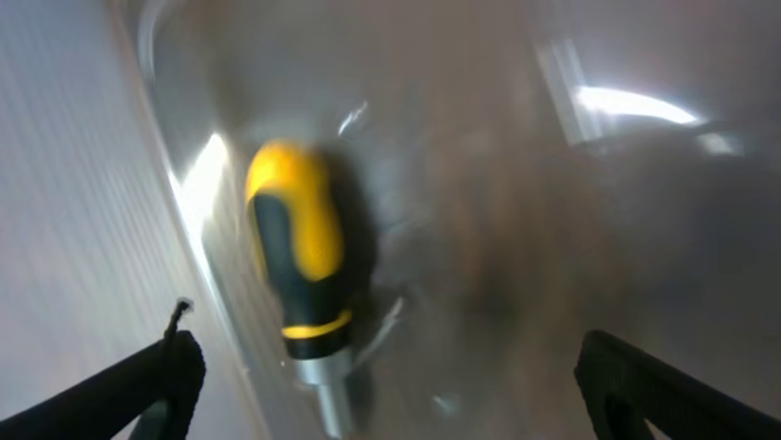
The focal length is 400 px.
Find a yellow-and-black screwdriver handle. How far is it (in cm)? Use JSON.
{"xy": [291, 209], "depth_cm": 13.4}
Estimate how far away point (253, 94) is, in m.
0.162
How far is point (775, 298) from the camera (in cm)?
15.2
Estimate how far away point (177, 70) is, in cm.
16.5
